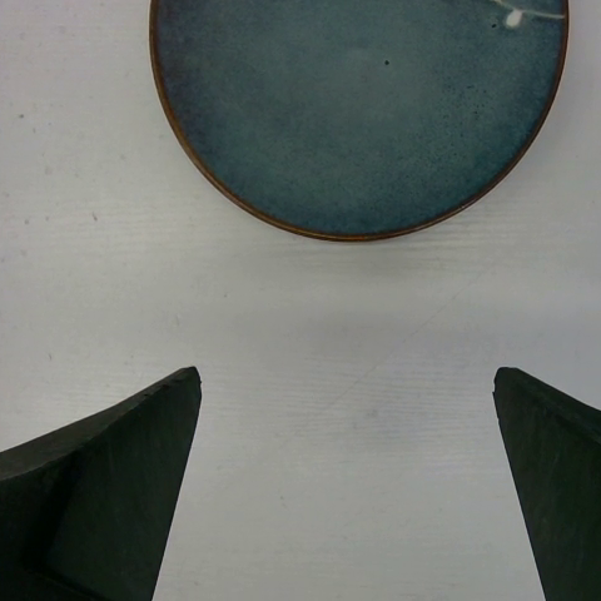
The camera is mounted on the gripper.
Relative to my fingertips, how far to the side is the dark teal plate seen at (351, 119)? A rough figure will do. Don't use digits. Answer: four millimetres right
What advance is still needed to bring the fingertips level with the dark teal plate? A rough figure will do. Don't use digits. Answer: one hundred seventy-nine millimetres
